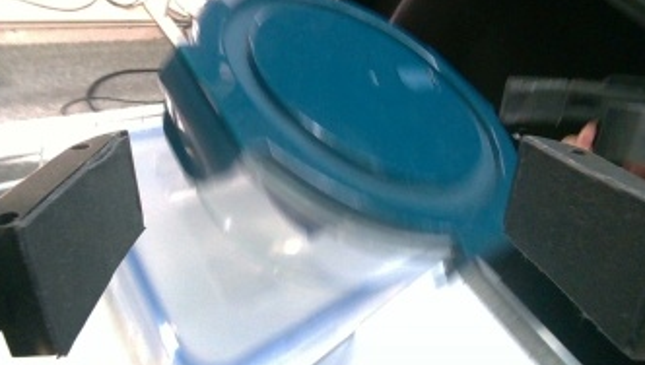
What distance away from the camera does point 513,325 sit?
65.9 cm

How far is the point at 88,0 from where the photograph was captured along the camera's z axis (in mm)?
1120

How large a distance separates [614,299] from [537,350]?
2.200 feet

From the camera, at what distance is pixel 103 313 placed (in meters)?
0.37

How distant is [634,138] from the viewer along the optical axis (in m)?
0.18

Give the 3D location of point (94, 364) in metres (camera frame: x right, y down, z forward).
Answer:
(-0.191, 0.152, 0.346)

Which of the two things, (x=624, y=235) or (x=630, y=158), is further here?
(x=630, y=158)

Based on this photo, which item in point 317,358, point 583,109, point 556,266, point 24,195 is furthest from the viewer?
point 317,358

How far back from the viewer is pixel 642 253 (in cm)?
7.0

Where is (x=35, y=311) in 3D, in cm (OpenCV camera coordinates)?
(-4.5, 2.0, 6.4)

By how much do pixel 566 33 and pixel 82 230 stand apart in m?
1.27

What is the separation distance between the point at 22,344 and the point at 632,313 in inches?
3.92

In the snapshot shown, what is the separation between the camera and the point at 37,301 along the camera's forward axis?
64mm

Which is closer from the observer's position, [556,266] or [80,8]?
[556,266]

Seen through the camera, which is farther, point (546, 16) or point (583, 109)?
point (546, 16)

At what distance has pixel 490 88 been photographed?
1.21 m

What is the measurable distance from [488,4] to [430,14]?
163 millimetres

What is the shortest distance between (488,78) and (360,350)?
3.158 feet

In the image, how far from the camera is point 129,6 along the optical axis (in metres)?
1.17

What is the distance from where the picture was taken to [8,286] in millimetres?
62

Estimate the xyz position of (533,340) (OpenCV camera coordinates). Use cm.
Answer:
(31.3, 23.5, 65.8)

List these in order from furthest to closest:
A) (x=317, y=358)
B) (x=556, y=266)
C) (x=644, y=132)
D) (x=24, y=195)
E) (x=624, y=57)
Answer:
(x=624, y=57)
(x=317, y=358)
(x=644, y=132)
(x=556, y=266)
(x=24, y=195)

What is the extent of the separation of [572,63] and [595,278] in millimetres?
1216
